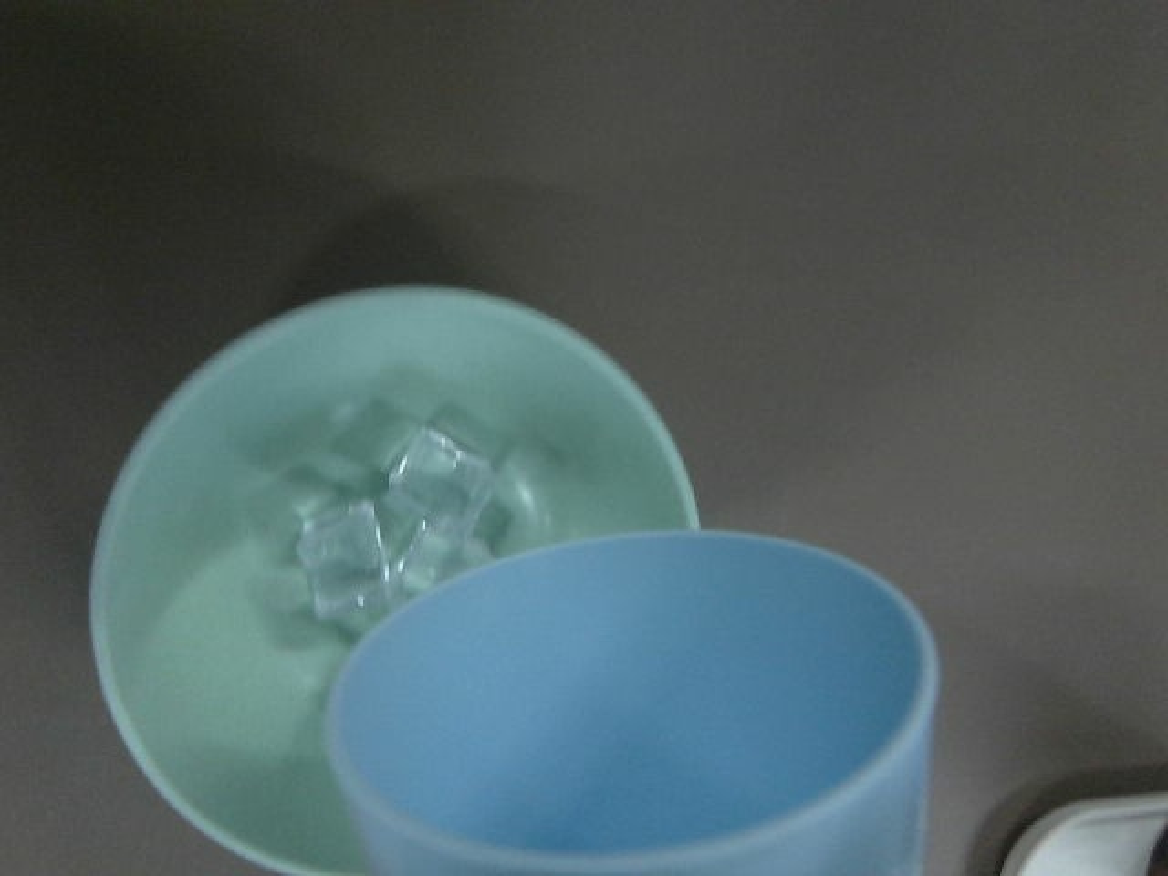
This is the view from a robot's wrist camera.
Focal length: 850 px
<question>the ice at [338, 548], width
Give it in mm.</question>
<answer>20 millimetres</answer>
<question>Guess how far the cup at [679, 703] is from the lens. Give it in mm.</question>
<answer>162 millimetres</answer>
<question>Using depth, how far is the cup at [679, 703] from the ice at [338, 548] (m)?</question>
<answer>0.105 metres</answer>
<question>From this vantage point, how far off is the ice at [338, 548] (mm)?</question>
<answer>223 millimetres</answer>
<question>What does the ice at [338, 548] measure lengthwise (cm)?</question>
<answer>2.8 centimetres</answer>
